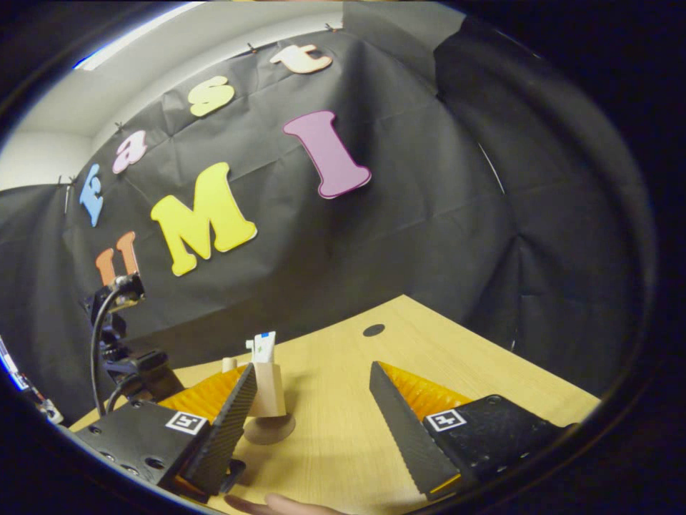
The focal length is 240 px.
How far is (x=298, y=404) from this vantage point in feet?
0.923

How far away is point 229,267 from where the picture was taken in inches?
23.69

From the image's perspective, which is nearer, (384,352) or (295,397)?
(295,397)

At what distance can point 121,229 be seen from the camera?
0.580 meters

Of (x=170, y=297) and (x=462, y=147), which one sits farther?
(x=170, y=297)

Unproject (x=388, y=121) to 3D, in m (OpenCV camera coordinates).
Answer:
(0.145, -0.440, 0.542)

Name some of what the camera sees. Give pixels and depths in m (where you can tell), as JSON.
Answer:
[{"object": "cup", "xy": [269, 389]}, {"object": "desk", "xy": [341, 444]}, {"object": "round coaster", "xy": [271, 427], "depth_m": 0.229}]

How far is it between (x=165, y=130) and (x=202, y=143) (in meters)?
0.275

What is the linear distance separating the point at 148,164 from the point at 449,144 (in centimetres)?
105.9

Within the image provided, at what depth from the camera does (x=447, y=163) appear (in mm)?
532

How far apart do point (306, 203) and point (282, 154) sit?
0.604 ft

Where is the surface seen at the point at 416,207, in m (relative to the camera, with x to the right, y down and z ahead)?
(0.194, -0.148, 0.565)

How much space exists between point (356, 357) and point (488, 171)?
645 mm

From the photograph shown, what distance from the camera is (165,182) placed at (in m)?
0.584

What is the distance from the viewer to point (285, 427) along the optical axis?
22.5cm

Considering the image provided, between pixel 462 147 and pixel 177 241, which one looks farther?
pixel 177 241

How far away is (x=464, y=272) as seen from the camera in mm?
568

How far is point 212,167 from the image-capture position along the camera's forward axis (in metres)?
0.584
